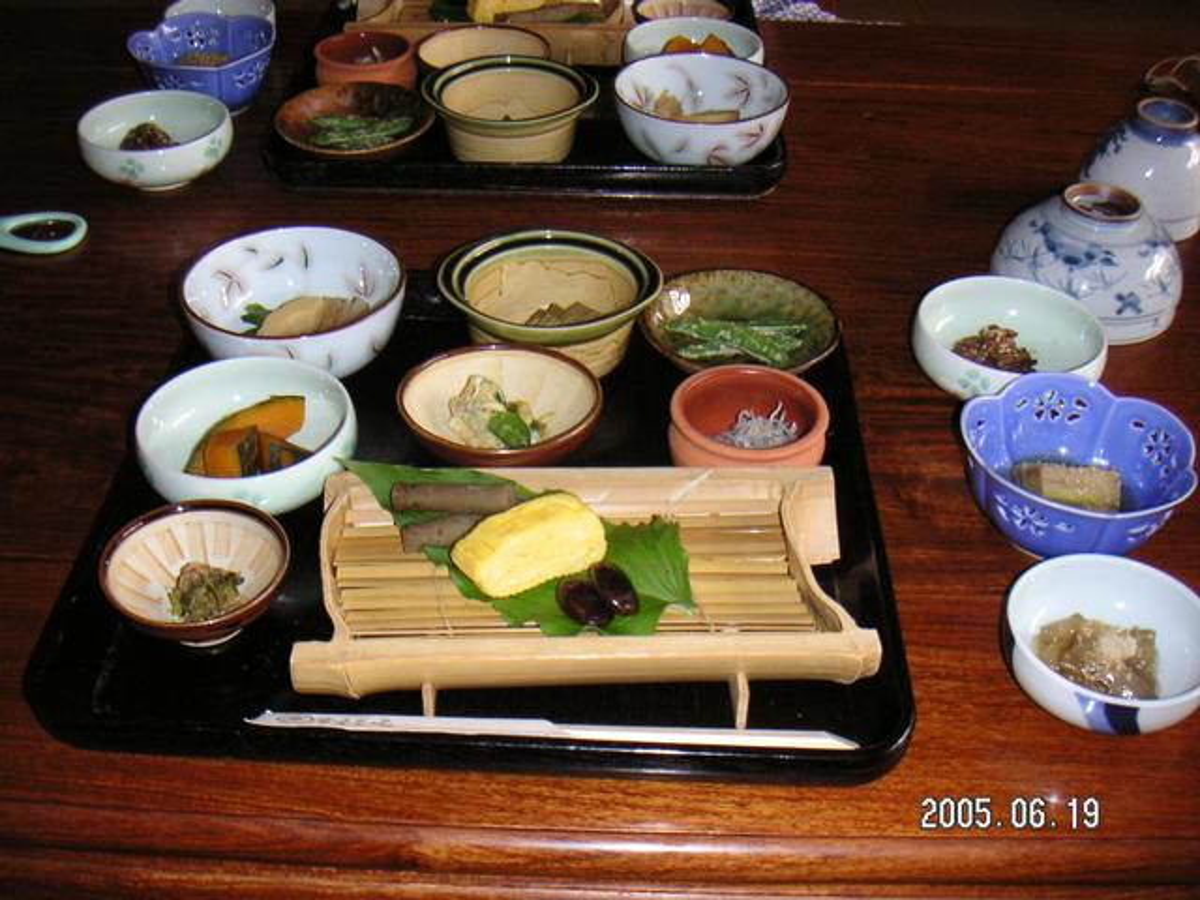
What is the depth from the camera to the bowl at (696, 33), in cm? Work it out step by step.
Opposite edges: (624, 39), (762, 41)
True size parallel to the image plane ≈ 10.4 cm
Size in the image = √((762 − 624)² + (41 − 39)²) = 138 px
Focal length ≈ 1320 px
Distance = focal length × true size ÷ size in the image = 1320 × 10.4 ÷ 138 = 99.5 cm
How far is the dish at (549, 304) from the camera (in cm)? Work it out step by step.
Opposite edges: (439, 264), (638, 321)
True size parallel to the image plane ≈ 11.3 cm
Size in the image = √((638 − 439)² + (321 − 264)²) = 207 px
Distance = focal length × true size ÷ size in the image = 1320 × 11.3 ÷ 207 = 72.1 cm
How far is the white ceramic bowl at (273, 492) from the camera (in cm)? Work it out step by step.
Opposite edges: (134, 435), (358, 435)
True size parallel to the image plane ≈ 10.7 cm
Size in the image = 358 − 134 = 224 px
Distance = focal length × true size ÷ size in the image = 1320 × 10.7 ÷ 224 = 63.1 cm
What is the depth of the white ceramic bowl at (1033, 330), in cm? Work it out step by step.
Opposite edges: (912, 349), (1099, 321)
True size parallel to the image plane ≈ 10.2 cm
Size in the image = √((1099 − 912)² + (349 − 321)²) = 189 px
Distance = focal length × true size ÷ size in the image = 1320 × 10.2 ÷ 189 = 71.2 cm
